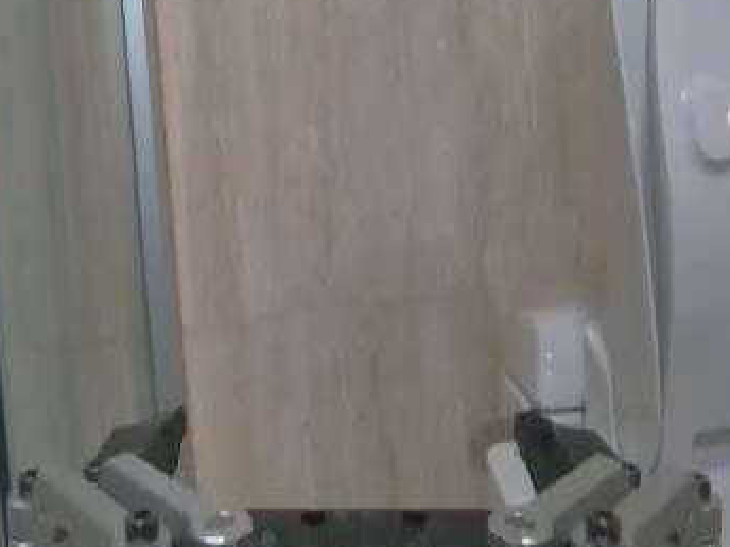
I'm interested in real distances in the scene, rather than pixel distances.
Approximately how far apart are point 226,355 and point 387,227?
219 mm

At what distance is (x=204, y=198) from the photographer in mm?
817

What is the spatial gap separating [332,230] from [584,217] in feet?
0.964

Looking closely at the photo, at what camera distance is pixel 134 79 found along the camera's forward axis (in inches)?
30.32

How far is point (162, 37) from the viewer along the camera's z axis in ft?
2.659

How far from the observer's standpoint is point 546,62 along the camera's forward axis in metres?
0.798

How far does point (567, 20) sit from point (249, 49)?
374mm

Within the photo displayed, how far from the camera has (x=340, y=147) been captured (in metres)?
0.803

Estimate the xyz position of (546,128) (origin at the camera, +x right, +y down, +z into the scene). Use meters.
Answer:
(0.207, -0.127, 0.803)

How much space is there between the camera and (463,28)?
0.791 m

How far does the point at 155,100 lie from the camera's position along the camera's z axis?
0.806 meters

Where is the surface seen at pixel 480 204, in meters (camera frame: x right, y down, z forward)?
(0.131, -0.061, 0.805)

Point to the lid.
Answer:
(724,121)

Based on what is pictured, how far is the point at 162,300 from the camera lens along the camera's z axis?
79.1 cm

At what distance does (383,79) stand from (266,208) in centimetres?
17.8
